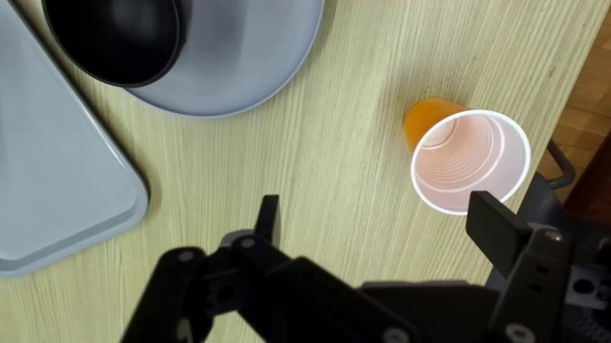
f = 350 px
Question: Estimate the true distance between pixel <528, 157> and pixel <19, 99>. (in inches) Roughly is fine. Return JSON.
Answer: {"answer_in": 21}

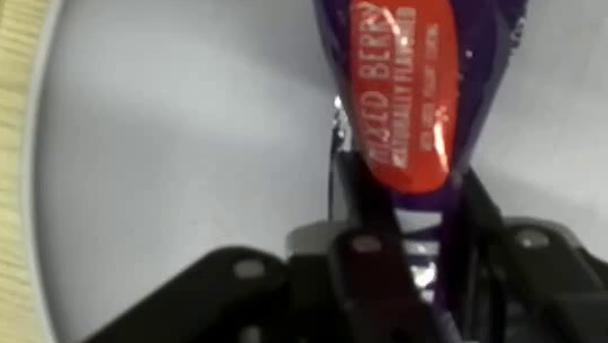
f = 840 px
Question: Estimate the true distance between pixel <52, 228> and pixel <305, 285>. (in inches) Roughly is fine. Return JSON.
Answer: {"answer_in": 4}

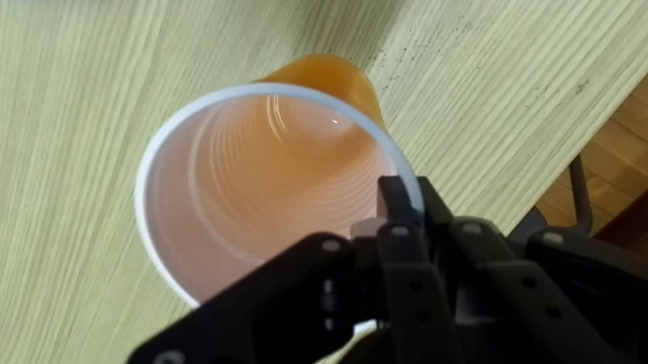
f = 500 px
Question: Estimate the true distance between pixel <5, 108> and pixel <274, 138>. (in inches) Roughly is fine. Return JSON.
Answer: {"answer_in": 9}

